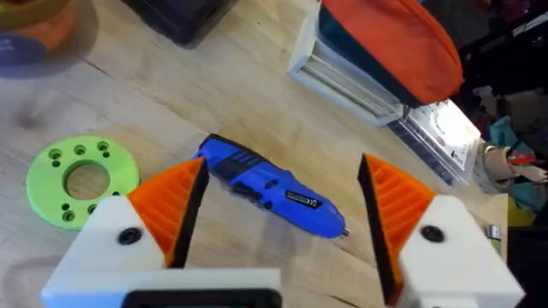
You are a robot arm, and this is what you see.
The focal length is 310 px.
The breadth of the blue screwdriver near (274,190) is about 5.0 centimetres.
The span of the blue screwdriver near (274,190) along its longest direction is 20.2 centimetres.
The blue screwdriver near (274,190) has a depth from the camera of 35.1 centimetres.
